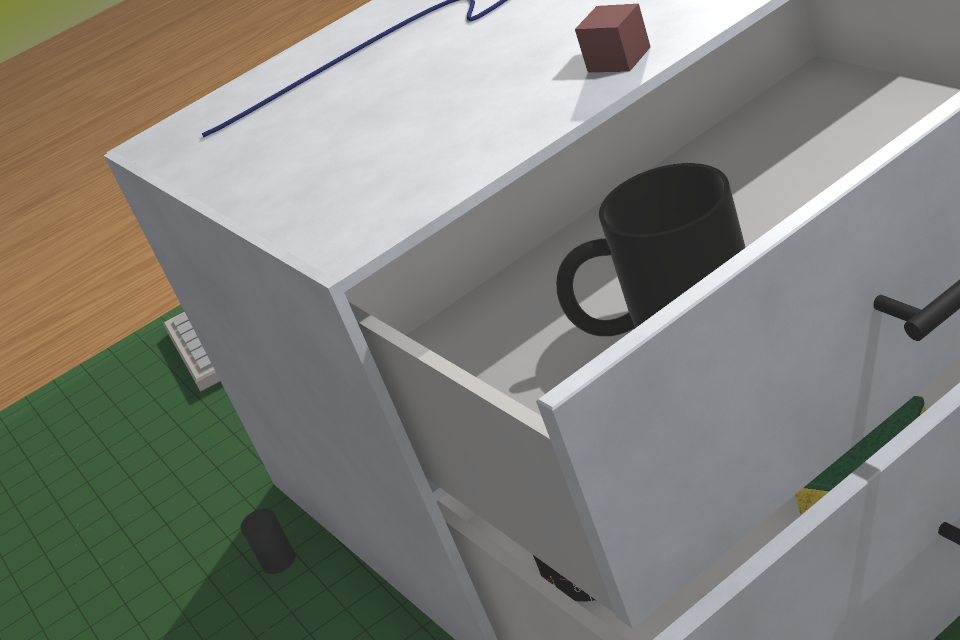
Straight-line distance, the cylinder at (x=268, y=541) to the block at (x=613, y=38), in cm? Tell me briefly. Roughly 44.7 centimetres in a straight line.
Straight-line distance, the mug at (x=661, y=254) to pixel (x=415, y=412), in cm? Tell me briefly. Roughly 15.9 centimetres in a straight line.
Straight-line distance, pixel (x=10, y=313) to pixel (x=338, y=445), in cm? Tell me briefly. Roughly 274.8 centimetres in a straight line.
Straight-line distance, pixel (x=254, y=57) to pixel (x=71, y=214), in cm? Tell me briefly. Roughly 82.8 centimetres in a straight line.
